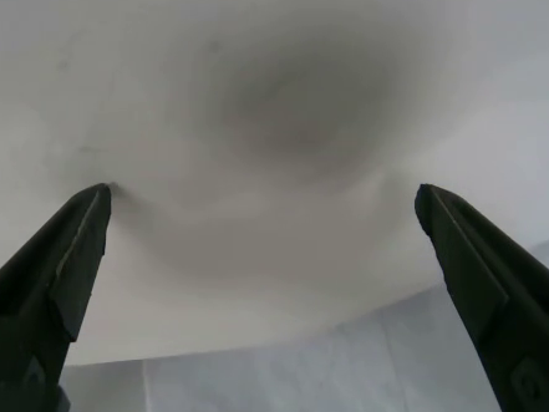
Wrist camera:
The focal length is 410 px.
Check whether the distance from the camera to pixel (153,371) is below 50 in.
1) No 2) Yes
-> 2) Yes
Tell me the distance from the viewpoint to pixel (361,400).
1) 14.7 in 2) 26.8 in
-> 2) 26.8 in
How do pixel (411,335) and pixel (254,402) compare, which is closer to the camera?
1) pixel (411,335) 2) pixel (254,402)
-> 1) pixel (411,335)
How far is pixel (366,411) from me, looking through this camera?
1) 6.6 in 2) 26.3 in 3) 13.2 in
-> 2) 26.3 in
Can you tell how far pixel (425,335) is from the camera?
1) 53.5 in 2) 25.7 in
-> 2) 25.7 in
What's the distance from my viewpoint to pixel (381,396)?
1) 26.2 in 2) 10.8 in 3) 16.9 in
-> 1) 26.2 in
